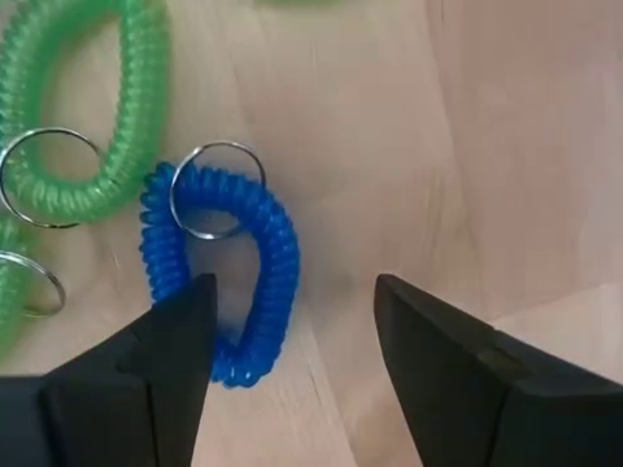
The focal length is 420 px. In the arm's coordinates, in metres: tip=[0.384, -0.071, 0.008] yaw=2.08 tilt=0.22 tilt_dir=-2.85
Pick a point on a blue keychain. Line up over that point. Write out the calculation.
Blue keychain: pixel (235, 280)
Going straight down, the gripper lands at: (297, 306)
Gap right in the image ≈ -0.016 m
Gap up in the image ≈ 0.006 m
Image right, in the arm's axes = (cos(yaw), sin(yaw)) = (cos(2.08), sin(2.08)) = (-0.487, 0.873)
Image up, in the arm's axes = (-sin(yaw), cos(yaw)) = (-0.873, -0.487)
Move = gap right × image right + gap up × image up = -0.016 × (-0.487, 0.873) + 0.006 × (-0.873, -0.487) = (0.003, -0.017) m
New position = tip + move = (0.384, -0.071) + (0.003, -0.017) = (0.387, -0.088) m
Length of the move = √(0.003² + (-0.017)²) = 0.017 m
Already lined up (within 0.02 m)? 0.017 < 0.02, so yes
